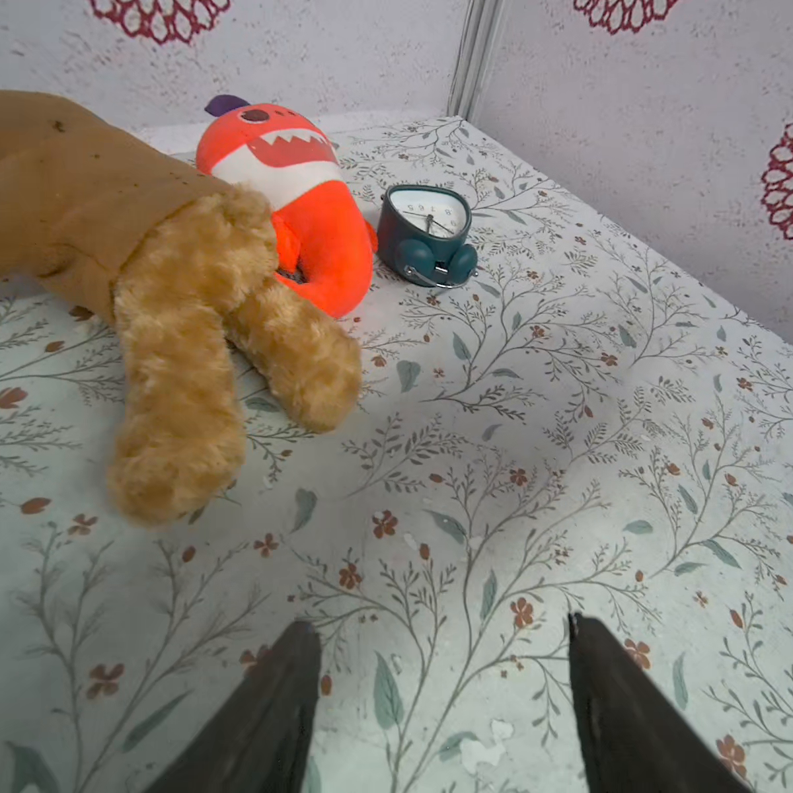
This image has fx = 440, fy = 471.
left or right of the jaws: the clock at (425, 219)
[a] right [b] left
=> b
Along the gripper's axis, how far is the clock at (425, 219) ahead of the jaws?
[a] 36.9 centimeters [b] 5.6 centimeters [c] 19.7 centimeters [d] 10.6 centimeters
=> a
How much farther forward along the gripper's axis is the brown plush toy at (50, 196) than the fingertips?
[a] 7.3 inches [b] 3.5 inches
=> a
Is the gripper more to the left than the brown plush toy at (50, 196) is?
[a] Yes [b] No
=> b
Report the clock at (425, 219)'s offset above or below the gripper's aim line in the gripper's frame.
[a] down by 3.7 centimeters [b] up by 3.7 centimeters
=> b
